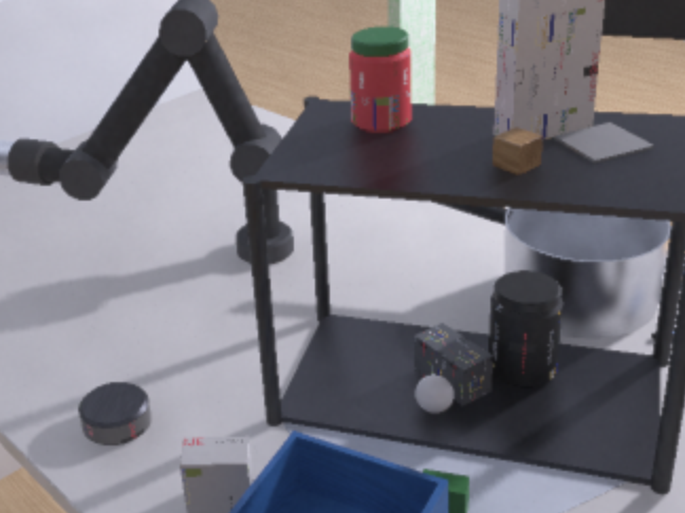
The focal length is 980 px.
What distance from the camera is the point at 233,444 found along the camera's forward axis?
3.369 feet

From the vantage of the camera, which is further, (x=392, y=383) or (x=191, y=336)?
(x=191, y=336)

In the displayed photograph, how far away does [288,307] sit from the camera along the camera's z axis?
4.523 feet

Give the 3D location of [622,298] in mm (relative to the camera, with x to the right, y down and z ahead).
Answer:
(340, 52, 1270)

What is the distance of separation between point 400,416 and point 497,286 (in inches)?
7.43

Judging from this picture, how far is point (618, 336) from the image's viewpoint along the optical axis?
1.300 m

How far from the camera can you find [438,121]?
1.108 m

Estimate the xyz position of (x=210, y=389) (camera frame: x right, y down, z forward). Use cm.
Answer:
(-16.5, 16.8, 122.4)

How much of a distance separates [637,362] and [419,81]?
1588mm

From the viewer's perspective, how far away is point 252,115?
4.549 feet

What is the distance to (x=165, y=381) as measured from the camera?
1.241m

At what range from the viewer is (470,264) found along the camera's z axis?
1.459m

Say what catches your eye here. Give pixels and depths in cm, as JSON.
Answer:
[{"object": "pot", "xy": [586, 283], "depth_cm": 125.5}, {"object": "tile", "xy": [603, 142], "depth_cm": 103.3}, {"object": "box", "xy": [453, 362], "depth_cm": 115.8}]

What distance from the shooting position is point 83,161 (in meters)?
1.353

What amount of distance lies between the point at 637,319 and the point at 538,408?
219mm

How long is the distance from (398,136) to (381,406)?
0.322 meters
